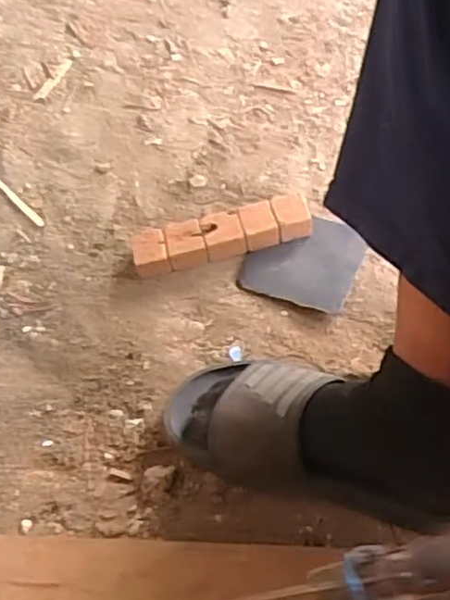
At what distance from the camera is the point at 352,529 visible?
0.534 metres

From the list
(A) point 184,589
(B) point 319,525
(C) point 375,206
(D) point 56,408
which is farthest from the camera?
(D) point 56,408

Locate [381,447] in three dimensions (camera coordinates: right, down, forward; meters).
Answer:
(0.119, 0.111, 0.495)

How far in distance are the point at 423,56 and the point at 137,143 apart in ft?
1.633

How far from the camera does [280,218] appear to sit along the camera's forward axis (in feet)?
2.230

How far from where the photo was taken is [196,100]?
0.818 metres

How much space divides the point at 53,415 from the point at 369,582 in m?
0.396

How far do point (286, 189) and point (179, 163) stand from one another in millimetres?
131

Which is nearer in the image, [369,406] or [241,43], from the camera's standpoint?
[369,406]

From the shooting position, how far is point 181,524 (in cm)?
54.8

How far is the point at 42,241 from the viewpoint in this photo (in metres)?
0.714

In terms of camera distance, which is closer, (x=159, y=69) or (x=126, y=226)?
(x=126, y=226)

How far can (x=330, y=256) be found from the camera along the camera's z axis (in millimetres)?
688

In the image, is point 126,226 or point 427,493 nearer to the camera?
point 427,493

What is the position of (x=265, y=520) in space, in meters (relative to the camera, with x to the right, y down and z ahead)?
(0.034, 0.183, 0.550)

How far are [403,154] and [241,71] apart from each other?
1.693ft

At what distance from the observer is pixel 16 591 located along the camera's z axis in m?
0.473

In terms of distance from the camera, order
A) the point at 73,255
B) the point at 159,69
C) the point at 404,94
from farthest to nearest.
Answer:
the point at 159,69 → the point at 73,255 → the point at 404,94

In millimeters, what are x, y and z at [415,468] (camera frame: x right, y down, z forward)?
(142, 125, 488)

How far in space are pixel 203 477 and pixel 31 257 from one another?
0.300 meters

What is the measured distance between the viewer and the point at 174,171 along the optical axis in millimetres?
761

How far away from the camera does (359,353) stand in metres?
0.625

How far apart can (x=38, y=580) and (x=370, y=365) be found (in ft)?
1.088
